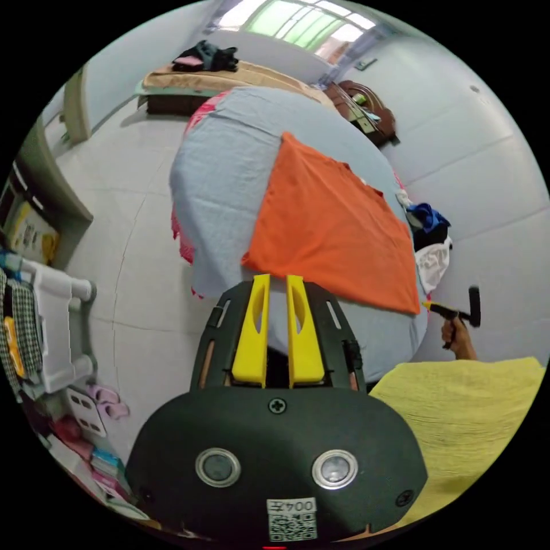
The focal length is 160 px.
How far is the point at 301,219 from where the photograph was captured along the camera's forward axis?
341 mm

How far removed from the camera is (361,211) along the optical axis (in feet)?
1.599

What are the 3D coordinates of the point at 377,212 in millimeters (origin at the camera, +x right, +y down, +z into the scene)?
(412, -283, 561)

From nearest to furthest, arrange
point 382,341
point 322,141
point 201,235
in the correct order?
point 201,235 < point 382,341 < point 322,141

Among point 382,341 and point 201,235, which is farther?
point 382,341

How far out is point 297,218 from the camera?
33.7 centimetres

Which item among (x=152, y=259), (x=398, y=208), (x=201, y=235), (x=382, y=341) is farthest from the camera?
(x=152, y=259)

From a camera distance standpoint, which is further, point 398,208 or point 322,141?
point 398,208

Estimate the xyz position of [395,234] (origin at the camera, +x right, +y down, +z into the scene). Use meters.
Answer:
(0.538, -0.213, 0.610)

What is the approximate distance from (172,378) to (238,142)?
1365 mm

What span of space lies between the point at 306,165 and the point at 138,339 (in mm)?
1374

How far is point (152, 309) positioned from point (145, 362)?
392 millimetres

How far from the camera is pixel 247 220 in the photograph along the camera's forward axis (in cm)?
29.6

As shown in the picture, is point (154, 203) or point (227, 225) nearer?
point (227, 225)

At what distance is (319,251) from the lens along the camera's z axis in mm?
352

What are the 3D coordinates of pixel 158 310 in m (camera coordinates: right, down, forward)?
(-0.849, 0.211, 0.956)

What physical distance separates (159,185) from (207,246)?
1.478 metres

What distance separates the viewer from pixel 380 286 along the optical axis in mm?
459

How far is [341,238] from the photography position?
0.401 m

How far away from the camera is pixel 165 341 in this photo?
3.056 feet

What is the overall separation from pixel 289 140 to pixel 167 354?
4.474 feet

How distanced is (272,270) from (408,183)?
1830mm

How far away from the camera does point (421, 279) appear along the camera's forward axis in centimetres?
72.3
